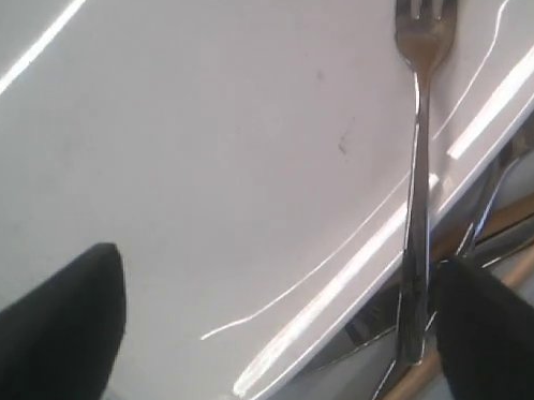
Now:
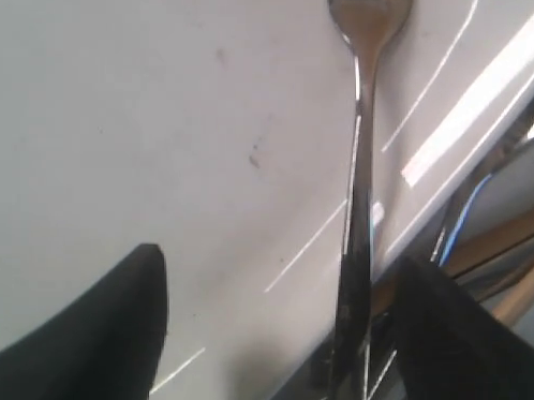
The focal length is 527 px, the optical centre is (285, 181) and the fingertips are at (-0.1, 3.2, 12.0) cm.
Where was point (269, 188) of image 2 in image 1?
[353, 167]
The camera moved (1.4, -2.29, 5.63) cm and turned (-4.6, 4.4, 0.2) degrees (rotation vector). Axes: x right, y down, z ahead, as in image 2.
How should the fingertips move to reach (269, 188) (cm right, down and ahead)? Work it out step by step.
In image 1: (353, 167)
Lens distortion: small
With the camera's turn undone = (353, 167) rotated by (4.6, -4.4, -0.2) degrees = (312, 125)
Shift in y = 125 - 188 = -63 px
Pixels from centre = 125 - 181 = -56 px
Depth = (focal length · move down - pixels from centre · move ahead) / shift = (527 · (-2.29) - (-56) · 5.63) / (-63) = (-1206.83 - (-315.28)) / (-63) = -891.55 / (-63) = 14.2 cm
Right of the camera = (x - centre x) · depth / focal length = (269 - 285) · 14.2 / 527 = -0.4 cm
Down from the camera = (y - centre y) · depth / focal length = (188 - 181) · 14.2 / 527 = 0.2 cm
From the fingertips = (right, down, depth) - fingertips = (-0.4, 0.2, 14.2) - (-0.1, 3.2, 12.0) = (-0.3, -3.0, 2.2) cm
Would the fingertips close on that exact spot? no
